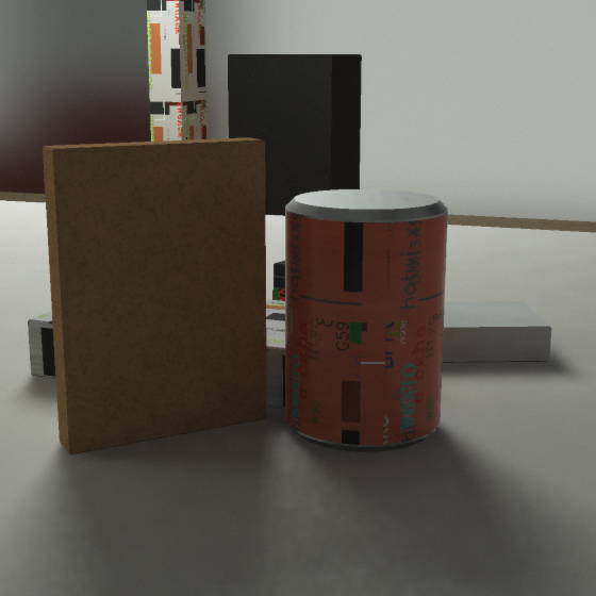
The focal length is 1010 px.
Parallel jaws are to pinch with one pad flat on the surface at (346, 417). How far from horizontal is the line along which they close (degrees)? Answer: 0
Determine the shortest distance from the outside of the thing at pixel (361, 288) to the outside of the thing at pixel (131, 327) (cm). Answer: 1
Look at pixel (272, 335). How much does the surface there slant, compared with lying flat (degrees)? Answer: 0
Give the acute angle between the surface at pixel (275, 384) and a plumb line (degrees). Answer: 0
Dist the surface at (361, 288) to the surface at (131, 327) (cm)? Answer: 10
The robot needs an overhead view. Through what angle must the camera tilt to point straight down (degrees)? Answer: 76
